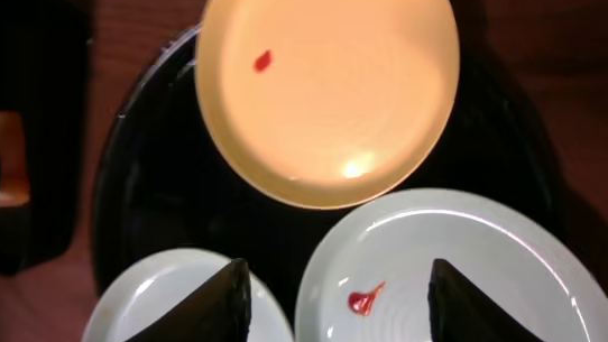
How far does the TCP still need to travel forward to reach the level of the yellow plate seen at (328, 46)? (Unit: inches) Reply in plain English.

To be level with the yellow plate seen at (328, 46), the gripper must still advance 7.3 inches.

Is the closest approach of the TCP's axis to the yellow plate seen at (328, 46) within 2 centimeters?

no

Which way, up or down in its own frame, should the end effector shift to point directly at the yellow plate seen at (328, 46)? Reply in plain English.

In the gripper frame, the vertical direction toward the yellow plate seen at (328, 46) is up.

